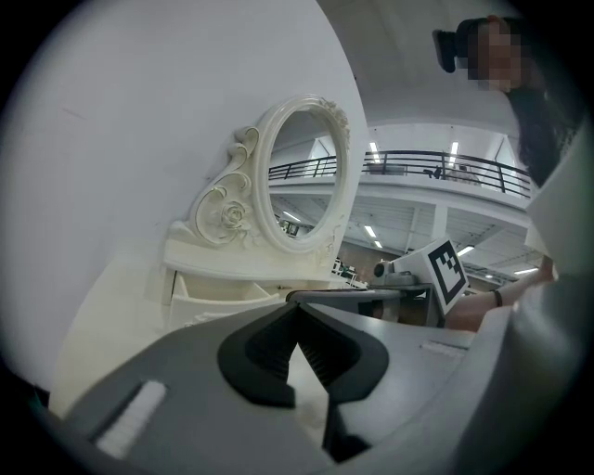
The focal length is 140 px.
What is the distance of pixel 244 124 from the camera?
1.052ft

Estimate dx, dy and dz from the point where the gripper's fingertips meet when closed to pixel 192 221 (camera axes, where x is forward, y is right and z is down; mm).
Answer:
(154, -235, -87)

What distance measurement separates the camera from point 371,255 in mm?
5792

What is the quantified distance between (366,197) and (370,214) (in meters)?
1.35

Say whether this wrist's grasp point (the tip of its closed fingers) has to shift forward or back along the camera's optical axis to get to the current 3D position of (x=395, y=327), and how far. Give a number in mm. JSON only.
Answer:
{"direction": "back", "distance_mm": 51}

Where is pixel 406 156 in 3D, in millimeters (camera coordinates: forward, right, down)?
(2859, 2921, -2152)

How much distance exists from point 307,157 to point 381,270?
4.38 meters

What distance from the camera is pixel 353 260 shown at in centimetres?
621.3

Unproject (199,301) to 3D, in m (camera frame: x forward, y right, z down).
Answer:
(0.135, -0.113, 0.075)

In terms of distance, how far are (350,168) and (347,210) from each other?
0.824 ft

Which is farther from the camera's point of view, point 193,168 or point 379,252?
point 379,252

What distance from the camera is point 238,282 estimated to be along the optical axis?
0.27m

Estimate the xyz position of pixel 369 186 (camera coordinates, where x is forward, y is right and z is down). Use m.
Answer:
(2.992, 1.740, -1.208)

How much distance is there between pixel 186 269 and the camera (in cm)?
16.8

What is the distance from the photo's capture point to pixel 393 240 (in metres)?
5.16

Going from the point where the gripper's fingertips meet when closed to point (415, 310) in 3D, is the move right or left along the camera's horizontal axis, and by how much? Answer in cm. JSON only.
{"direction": "right", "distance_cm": 9.8}

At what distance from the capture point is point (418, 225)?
11.398 feet

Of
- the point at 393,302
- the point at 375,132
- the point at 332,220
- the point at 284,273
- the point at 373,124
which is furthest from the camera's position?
the point at 375,132

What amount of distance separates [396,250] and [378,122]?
4.99 meters

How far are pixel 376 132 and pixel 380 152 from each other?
1294 mm

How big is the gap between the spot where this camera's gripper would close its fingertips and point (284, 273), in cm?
41.6

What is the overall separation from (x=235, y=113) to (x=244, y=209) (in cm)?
27.6

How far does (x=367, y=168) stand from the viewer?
3353 millimetres

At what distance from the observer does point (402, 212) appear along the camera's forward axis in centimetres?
328.5

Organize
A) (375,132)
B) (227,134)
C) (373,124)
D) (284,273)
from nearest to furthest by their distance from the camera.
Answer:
(227,134)
(284,273)
(373,124)
(375,132)

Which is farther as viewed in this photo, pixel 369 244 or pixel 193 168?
pixel 369 244

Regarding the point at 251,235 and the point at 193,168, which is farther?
the point at 251,235
